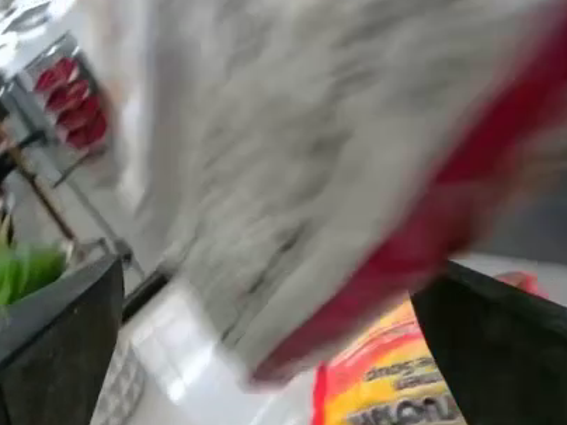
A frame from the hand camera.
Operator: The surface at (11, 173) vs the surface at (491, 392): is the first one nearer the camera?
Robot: No.
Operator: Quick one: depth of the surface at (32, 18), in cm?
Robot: About 332.3 cm.
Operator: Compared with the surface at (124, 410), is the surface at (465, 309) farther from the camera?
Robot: No.
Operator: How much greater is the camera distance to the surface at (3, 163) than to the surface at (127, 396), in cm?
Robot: About 217.5 cm.
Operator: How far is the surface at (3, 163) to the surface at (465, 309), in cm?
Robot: About 300.0 cm.
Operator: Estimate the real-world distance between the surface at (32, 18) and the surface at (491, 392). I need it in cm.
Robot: About 412.0 cm.
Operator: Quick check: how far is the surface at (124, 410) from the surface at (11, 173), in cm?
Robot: About 279.0 cm.
